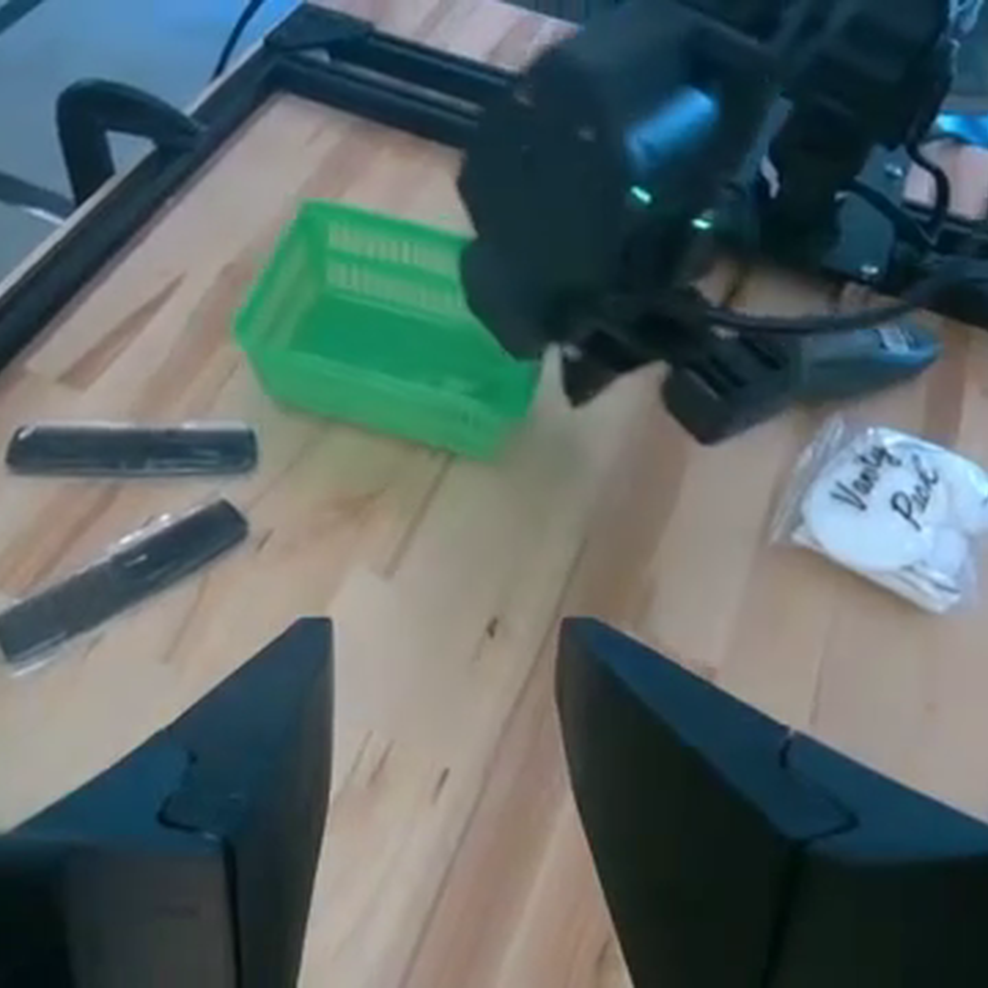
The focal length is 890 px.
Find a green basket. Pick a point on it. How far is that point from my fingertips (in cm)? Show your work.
Where the fingertips would meet: at (461, 658), depth ≈ 11.0 cm
Green basket: at (352, 264), depth ≈ 51.1 cm
Ahead = object depth − fingertip depth = 51.1 − 11.0 = 40.1 cm
Right of the fingertips ≈ -2.5 cm
Down from the fingertips ≈ -15.6 cm
Straight-line distance = √(ahead² + right² + down²) = √(40.1² + (-2.5)² + (-15.6)²) = 43.1 cm
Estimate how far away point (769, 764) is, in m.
0.07
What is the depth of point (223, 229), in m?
0.56
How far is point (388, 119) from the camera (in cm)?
62.1
